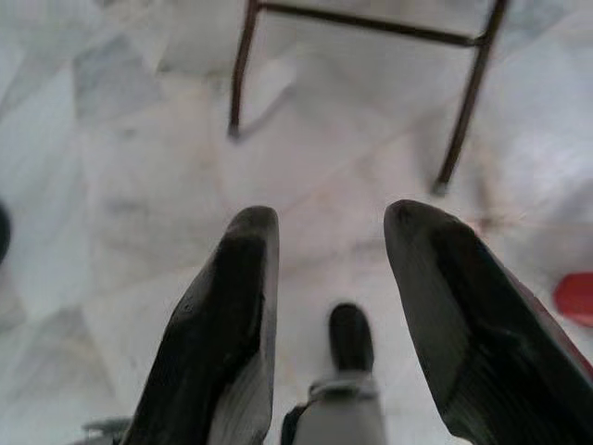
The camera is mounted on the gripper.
Compute the depth of the spot at pixel column 298, row 255 in camera coordinates.
=> About 693 millimeters.
Compute the depth of the spot at pixel column 82, row 62 in camera coordinates.
=> About 882 millimeters.
Compute the depth of the spot at pixel column 326, row 70 in camera coordinates.
=> About 775 millimeters.
Compute the depth of the spot at pixel column 208, row 84 in camera coordinates.
=> About 812 millimeters.
Compute the depth of the spot at pixel column 183, row 204 in camera coordinates.
=> About 789 millimeters.
Compute the depth of the spot at pixel column 29, row 40 in camera coordinates.
=> About 927 millimeters.
dist the spot at pixel column 208, row 84 to the spot at pixel column 326, row 70?
=> About 258 millimeters, straight-line.
